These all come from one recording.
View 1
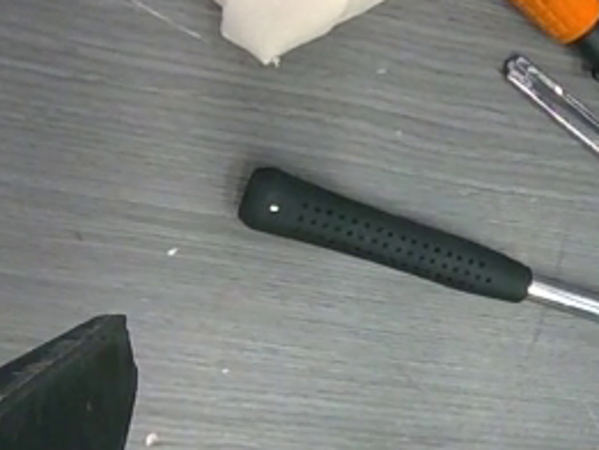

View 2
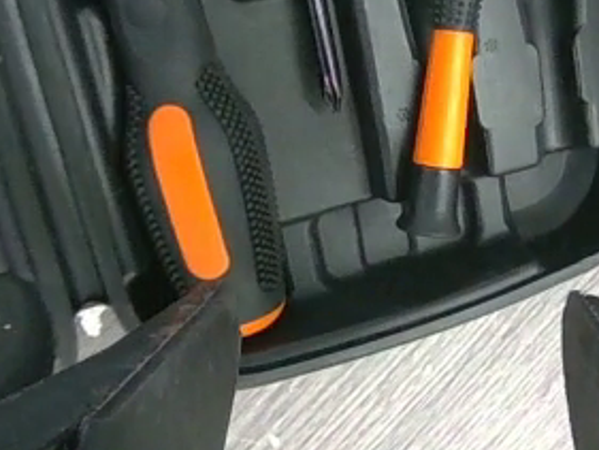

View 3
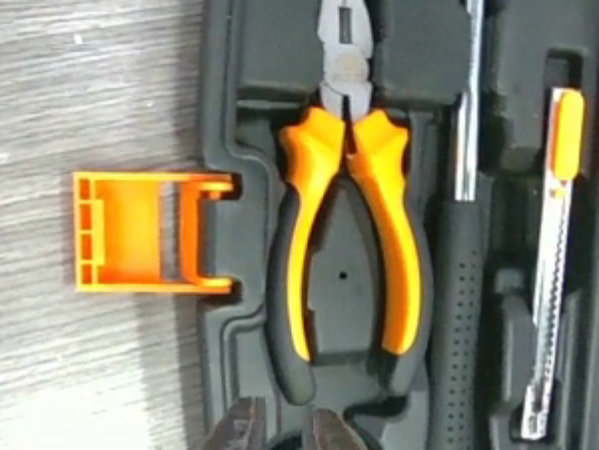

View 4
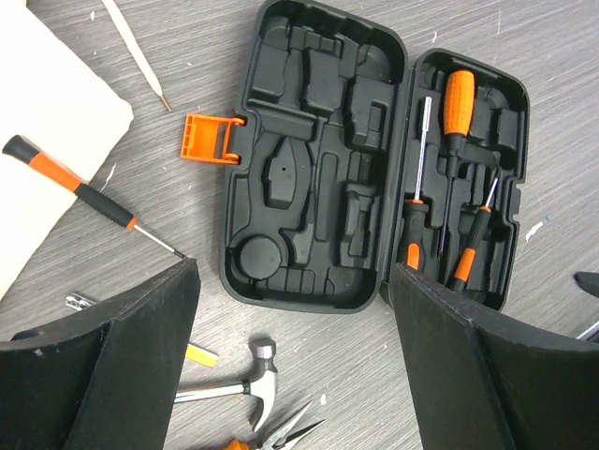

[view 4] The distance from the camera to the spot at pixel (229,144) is 28.2 centimeters.
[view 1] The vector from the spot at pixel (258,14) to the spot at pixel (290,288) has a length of 9.6 centimeters.
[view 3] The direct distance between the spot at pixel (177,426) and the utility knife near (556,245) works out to 14.6 centimeters.
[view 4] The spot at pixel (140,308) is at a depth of 9.5 centimeters.
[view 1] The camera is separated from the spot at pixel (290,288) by 31.8 centimeters.
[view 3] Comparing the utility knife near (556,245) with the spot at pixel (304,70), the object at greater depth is the utility knife near (556,245).
